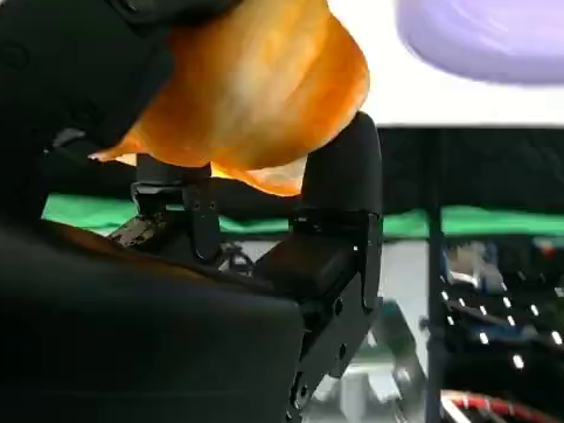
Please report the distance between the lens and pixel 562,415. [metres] 3.954 m
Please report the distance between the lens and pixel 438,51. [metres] 0.207 m
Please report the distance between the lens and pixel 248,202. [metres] 0.802 m
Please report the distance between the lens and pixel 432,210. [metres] 0.774 m
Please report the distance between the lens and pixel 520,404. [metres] 4.004 m
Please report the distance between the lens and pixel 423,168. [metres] 0.776 m
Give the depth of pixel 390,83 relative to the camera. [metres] 0.319 m
